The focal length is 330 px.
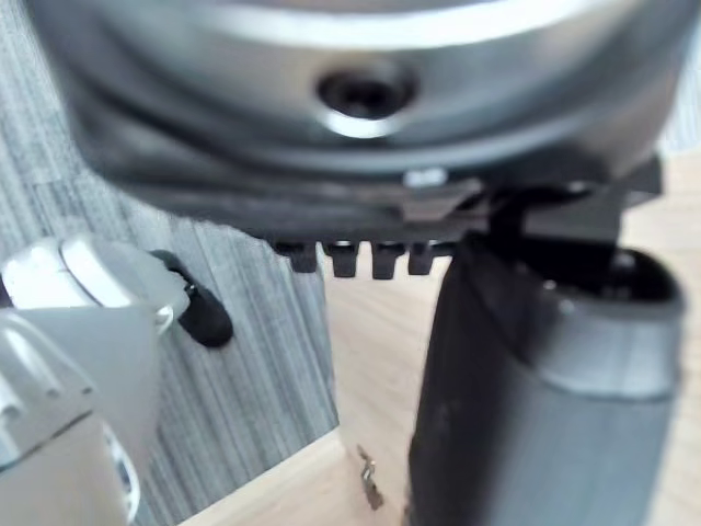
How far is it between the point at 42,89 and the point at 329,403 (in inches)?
28.90

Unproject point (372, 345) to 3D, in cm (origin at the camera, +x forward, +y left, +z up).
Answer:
(46.0, -1.1, -8.6)

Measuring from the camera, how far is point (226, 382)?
625mm

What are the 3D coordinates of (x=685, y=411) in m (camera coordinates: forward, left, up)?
(0.168, -0.167, -0.065)

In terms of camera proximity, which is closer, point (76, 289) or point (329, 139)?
point (329, 139)

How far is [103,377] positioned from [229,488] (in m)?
0.59

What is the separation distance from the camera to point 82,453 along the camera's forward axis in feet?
0.49

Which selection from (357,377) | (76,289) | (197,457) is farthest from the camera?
(197,457)

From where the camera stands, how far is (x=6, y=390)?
12.7 cm

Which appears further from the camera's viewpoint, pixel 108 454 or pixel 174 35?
pixel 108 454

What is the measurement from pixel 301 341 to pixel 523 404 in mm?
675

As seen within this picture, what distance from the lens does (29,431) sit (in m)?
0.13

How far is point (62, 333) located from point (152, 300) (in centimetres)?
13.7

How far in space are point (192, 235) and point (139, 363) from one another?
1.417 ft

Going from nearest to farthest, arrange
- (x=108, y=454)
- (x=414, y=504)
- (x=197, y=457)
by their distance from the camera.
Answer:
1. (x=414, y=504)
2. (x=108, y=454)
3. (x=197, y=457)

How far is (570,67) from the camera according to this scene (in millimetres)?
37

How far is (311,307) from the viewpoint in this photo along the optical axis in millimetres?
696

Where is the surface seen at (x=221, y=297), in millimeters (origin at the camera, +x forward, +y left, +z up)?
(611, 269, -23)

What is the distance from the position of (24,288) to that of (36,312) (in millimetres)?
101

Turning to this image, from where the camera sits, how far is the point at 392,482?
0.46 metres

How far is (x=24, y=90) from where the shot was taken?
45.9 cm

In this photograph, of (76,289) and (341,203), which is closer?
(341,203)

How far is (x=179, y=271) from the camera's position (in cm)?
56.6
